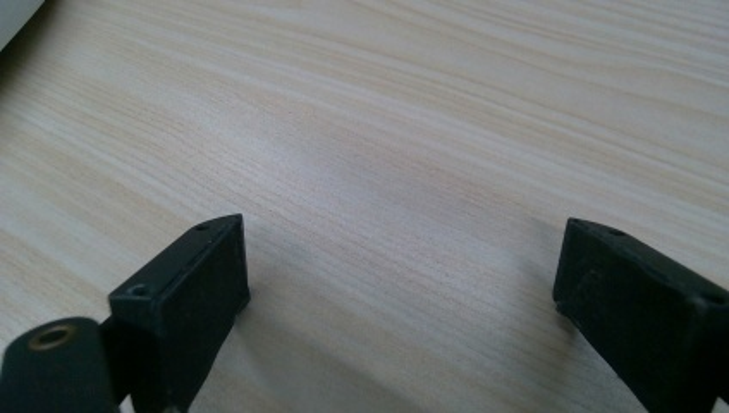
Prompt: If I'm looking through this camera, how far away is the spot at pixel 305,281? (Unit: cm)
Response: 10.3 centimeters.

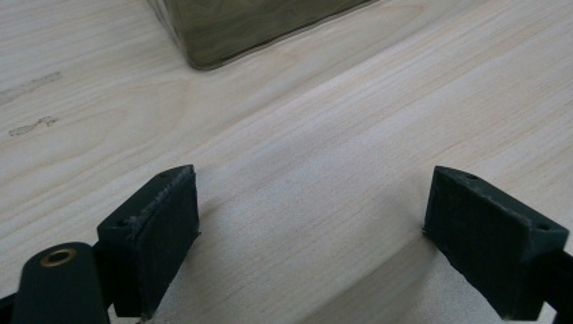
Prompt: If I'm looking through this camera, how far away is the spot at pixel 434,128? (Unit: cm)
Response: 12.9 centimeters.

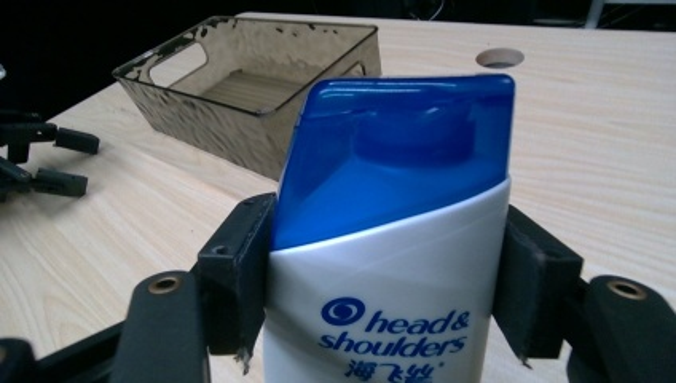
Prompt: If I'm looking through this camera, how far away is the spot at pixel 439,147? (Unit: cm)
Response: 7.4 centimeters.

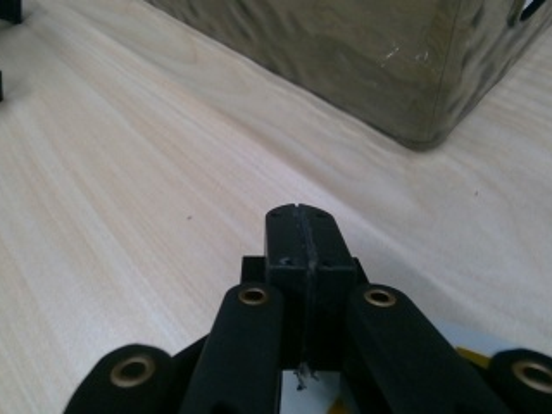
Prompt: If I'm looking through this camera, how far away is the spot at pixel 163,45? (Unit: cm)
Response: 21.4 centimeters.

